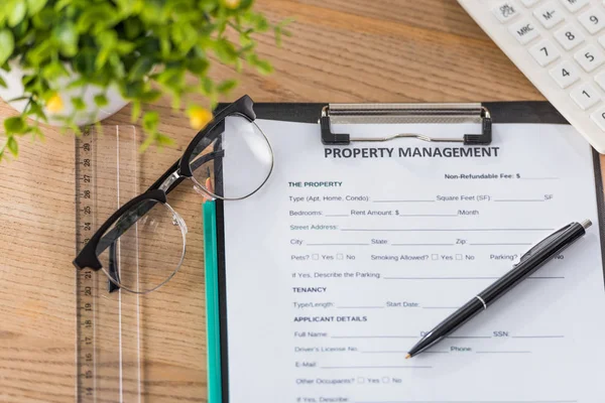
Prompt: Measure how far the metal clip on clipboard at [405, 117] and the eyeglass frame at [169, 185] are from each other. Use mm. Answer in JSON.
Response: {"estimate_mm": 146}

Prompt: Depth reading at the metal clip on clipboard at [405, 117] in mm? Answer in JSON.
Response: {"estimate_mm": 632}

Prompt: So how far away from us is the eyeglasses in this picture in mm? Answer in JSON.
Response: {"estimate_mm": 609}

